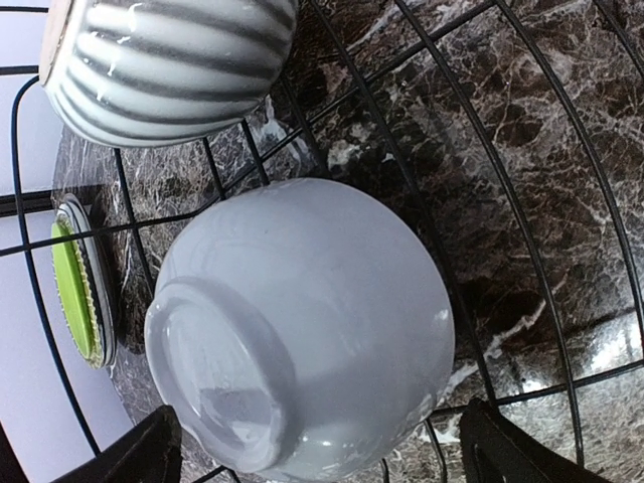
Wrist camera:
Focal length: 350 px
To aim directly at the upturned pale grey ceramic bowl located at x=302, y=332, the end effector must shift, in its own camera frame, up.
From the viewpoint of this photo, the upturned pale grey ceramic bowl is 0.07m away.
